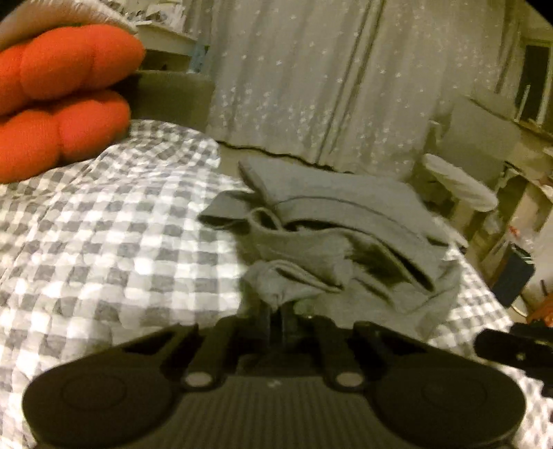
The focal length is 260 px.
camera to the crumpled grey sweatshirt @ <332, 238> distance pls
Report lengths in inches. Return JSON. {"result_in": 6}
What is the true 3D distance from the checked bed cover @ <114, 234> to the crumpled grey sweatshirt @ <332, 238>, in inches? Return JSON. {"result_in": 7}
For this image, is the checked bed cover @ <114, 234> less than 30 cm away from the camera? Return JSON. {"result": true}
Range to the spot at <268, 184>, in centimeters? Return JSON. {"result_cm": 19}
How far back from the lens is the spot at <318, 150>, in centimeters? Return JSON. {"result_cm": 172}
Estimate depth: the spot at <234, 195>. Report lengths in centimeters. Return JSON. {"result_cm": 23}
